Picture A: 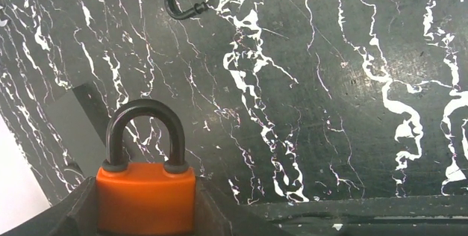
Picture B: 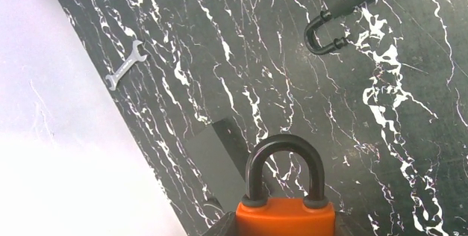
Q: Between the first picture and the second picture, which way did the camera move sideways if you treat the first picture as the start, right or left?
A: left
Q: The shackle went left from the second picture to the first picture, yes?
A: yes
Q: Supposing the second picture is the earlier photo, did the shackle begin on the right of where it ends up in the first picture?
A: yes
